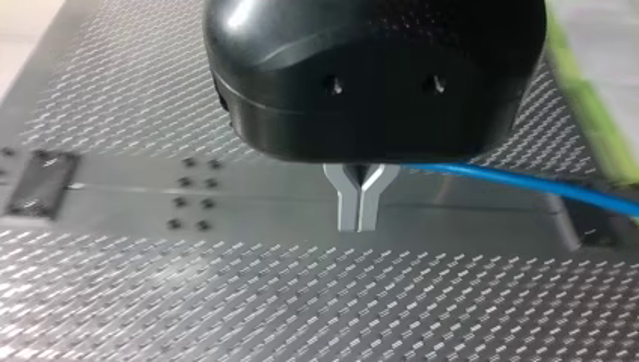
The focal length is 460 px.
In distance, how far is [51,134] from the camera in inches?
22.22

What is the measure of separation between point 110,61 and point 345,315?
1.635ft

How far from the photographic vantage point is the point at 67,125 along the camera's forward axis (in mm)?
575

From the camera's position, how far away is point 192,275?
1.515 ft

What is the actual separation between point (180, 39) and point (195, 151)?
238 millimetres

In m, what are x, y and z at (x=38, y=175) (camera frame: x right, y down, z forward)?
(-0.322, -0.022, 0.517)

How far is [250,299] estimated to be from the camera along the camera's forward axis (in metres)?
0.45

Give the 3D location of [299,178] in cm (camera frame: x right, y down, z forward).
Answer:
(-3.1, -2.0, 55.1)

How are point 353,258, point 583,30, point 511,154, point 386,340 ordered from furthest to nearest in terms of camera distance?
point 583,30, point 511,154, point 353,258, point 386,340

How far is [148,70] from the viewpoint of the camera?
65.3 centimetres

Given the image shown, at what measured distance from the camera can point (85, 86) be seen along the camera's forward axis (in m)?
0.62

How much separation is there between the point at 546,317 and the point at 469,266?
0.09 meters

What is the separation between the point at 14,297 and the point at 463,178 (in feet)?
1.64

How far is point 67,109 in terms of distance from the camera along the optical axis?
594mm

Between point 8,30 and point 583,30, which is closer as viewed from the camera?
point 8,30

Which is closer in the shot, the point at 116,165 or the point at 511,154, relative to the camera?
the point at 116,165

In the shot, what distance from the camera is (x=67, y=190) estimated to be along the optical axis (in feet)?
1.68
